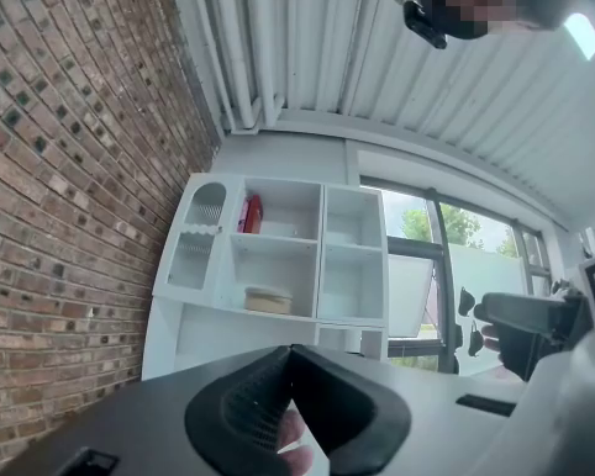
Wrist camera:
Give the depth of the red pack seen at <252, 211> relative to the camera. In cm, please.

It's 92.6 cm away.

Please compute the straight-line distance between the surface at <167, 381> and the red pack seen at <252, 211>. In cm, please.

I get 91.1 cm.

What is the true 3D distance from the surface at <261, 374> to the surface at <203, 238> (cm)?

Best guess: 80.4 cm.

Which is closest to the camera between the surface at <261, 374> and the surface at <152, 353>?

Should be the surface at <261, 374>.

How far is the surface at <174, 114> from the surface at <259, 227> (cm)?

roughly 80.0 cm

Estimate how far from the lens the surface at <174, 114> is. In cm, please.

Its depth is about 80.7 cm.

